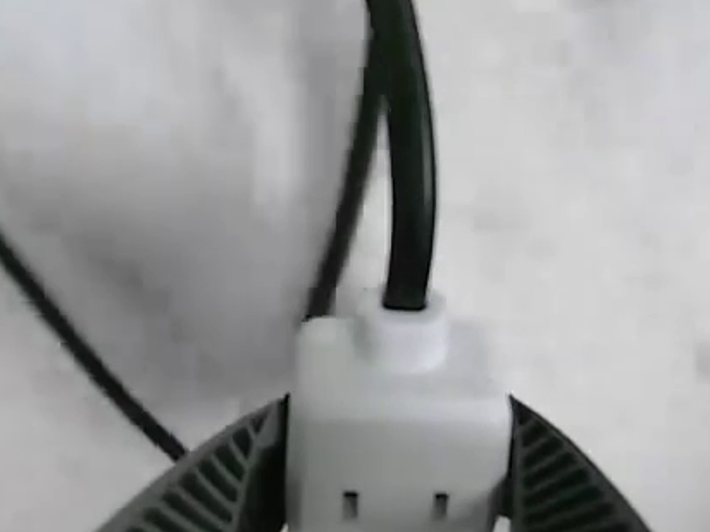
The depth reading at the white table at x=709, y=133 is 12.5cm.
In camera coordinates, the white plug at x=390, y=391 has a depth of 9.9cm.
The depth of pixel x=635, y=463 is 17.1cm.
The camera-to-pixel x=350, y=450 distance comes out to 9.9cm.
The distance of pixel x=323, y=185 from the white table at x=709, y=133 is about 6.2cm.
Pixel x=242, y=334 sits 14.7cm from the camera.
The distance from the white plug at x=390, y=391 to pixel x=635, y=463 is 9.6cm.
